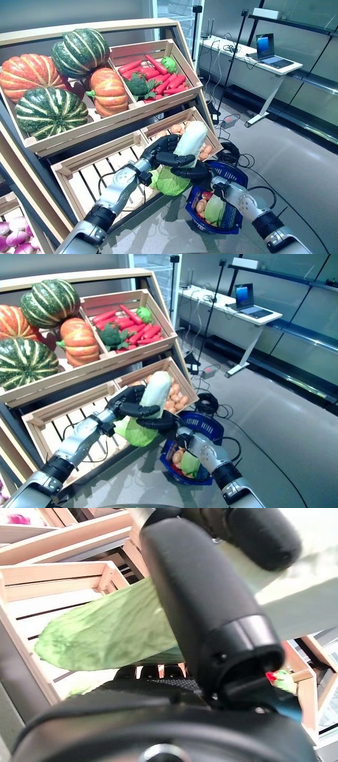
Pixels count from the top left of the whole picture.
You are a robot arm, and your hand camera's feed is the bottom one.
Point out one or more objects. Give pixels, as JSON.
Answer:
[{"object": "leaves", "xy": [106, 630]}]

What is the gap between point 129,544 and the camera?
1.678 feet

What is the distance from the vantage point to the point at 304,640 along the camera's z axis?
573 millimetres

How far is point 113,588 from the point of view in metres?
0.540

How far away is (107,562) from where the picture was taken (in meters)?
0.544

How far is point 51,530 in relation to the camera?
451mm

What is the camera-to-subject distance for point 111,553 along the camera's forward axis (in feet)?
1.864

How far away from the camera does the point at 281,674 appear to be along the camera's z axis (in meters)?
0.502
